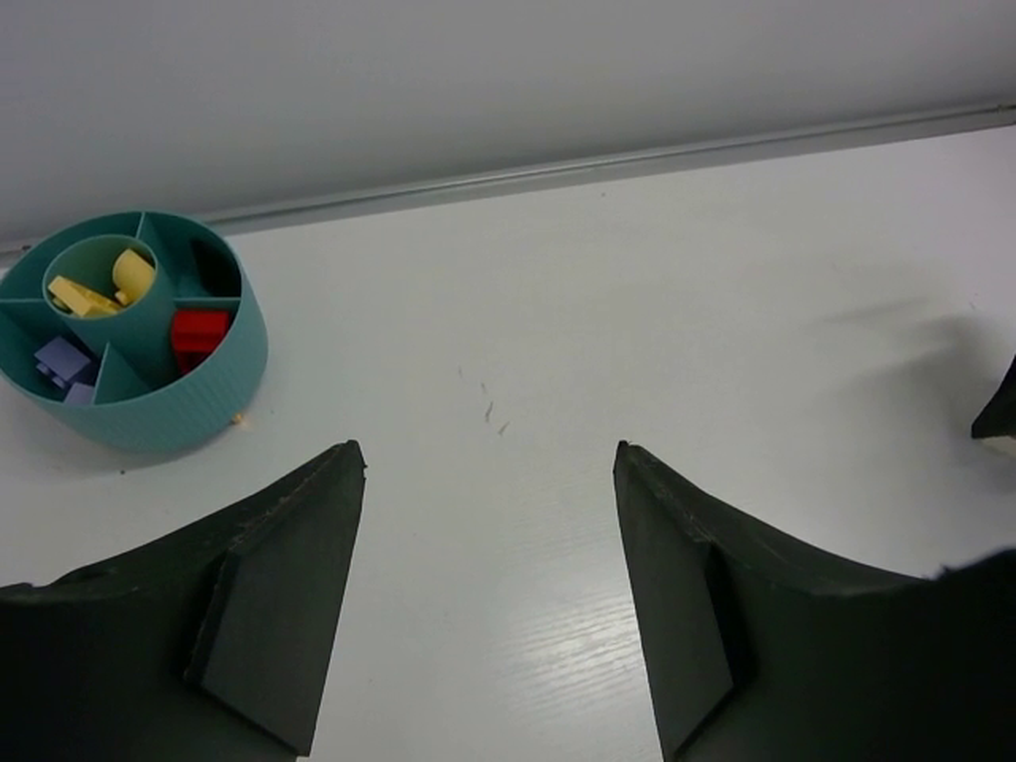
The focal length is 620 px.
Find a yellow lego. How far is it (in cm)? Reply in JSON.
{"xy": [72, 297], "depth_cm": 35.5}
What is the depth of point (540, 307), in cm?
52.7
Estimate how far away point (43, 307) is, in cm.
37.8
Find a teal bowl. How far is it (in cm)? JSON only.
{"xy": [146, 408], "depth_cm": 36.2}
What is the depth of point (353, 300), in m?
0.510
